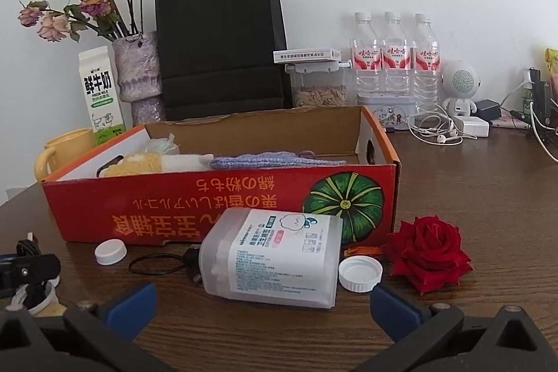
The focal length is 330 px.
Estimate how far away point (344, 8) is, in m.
0.584
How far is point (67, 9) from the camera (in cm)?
54.8
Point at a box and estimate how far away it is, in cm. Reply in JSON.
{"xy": [157, 208], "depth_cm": 26.1}
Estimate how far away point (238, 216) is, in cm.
22.7
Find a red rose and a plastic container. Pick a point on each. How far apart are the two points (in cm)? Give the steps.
Red rose: at (424, 251), depth ~ 19.1 cm
Plastic container: at (260, 255), depth ~ 18.8 cm
Difference across the image ~ 10.5 cm
Depth difference = 19.1 - 18.8 = 0.3 cm
Total distance = sqrt(difference across the image**2 + depth difference**2) = sqrt(10.5**2 + 0.3**2) = 10.5 cm
